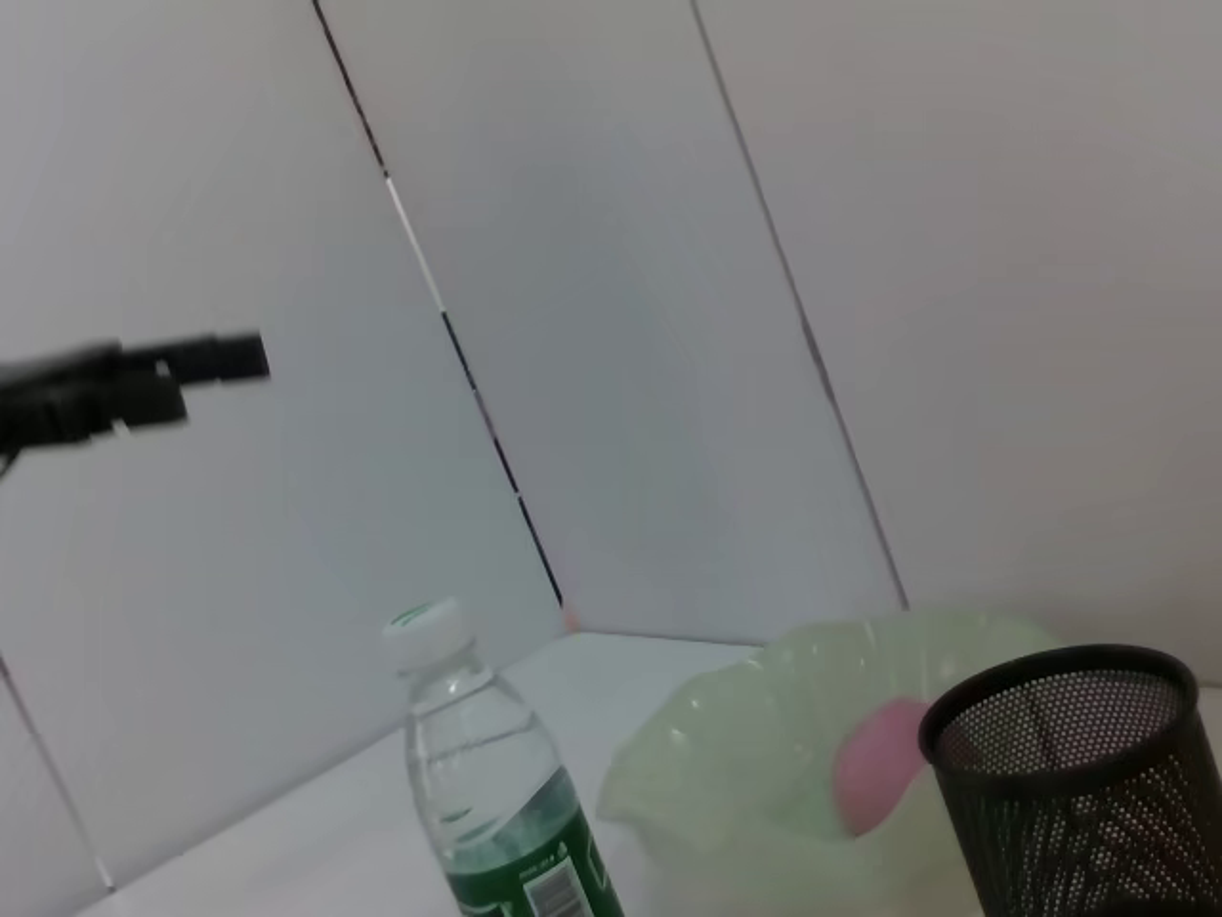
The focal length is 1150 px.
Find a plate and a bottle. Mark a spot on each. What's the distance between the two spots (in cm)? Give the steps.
Plate: at (766, 744), depth ≈ 59.1 cm
Bottle: at (485, 782), depth ≈ 43.9 cm
Difference across the image ≈ 12.7 cm
Depth difference = 59.1 - 43.9 = 15.2 cm
Straight-line distance = √(difference across the image² + depth difference²) = √(12.7² + 15.2²) = 19.8 cm
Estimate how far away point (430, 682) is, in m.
0.445
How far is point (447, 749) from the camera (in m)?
0.441
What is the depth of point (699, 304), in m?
0.708
